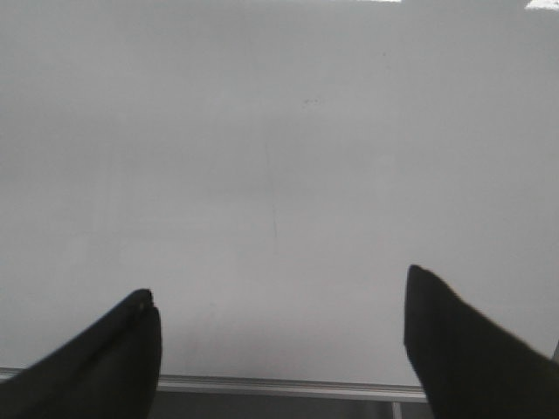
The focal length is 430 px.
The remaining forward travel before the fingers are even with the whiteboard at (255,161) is 19.1 centimetres.
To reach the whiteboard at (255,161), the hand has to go left.
